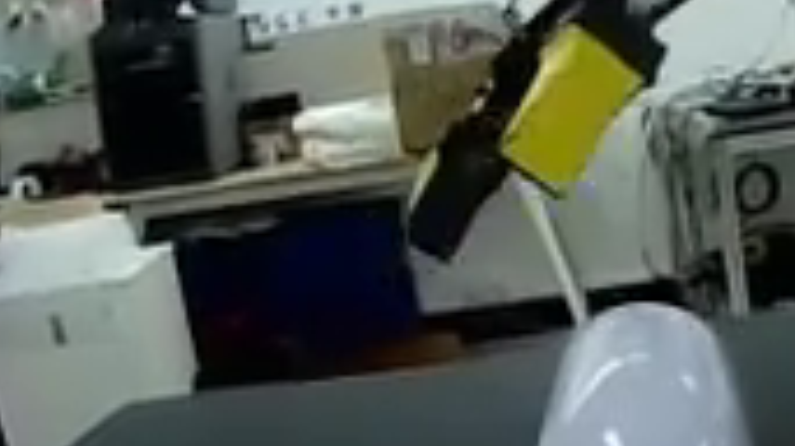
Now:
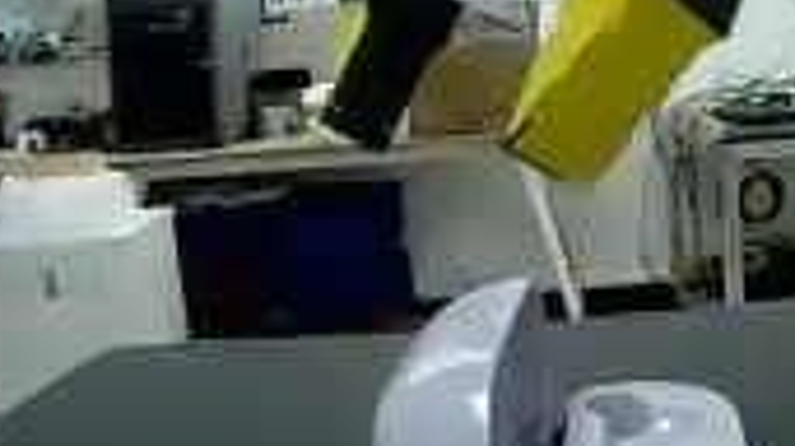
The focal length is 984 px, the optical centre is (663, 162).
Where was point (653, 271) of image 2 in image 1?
[655, 268]
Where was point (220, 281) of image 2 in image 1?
[224, 309]
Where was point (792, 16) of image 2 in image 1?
[775, 5]
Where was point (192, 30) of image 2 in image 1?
[177, 65]
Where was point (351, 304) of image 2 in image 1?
[358, 324]
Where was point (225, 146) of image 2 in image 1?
[219, 178]
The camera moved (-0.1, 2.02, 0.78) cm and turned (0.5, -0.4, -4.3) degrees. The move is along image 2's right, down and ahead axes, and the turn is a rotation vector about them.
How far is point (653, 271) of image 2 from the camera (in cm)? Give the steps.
In image 1: (655, 268)
Lens distortion: small
Without the rotation = (655, 268) rotated by (-0.5, 0.4, 4.3) degrees = (654, 276)
Disparity in y = 276 − 271 = 5 px, too small to triangulate
Depth by eye ≈ 326.2 cm
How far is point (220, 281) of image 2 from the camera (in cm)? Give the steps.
In image 1: (224, 309)
Lens distortion: too large to triangulate
Depth by eye ≈ 263.3 cm
